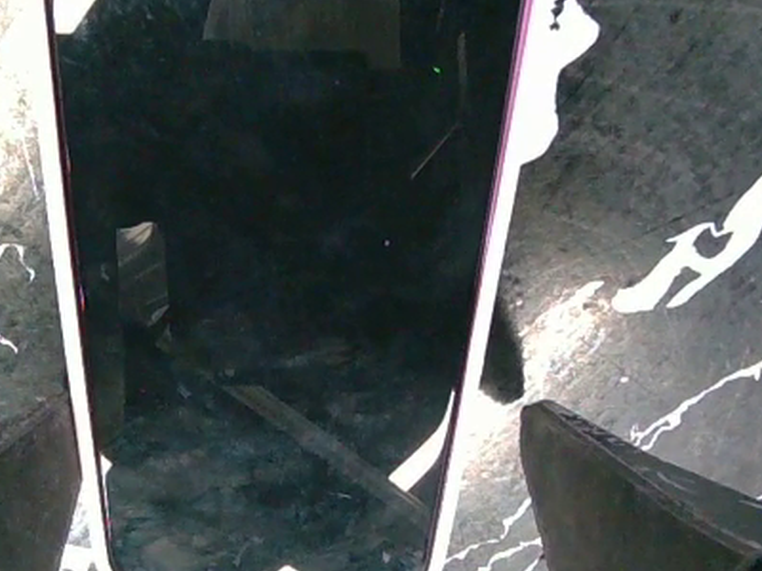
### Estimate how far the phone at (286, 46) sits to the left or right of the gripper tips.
3 millimetres to the left

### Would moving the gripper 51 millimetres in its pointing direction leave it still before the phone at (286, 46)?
Nope

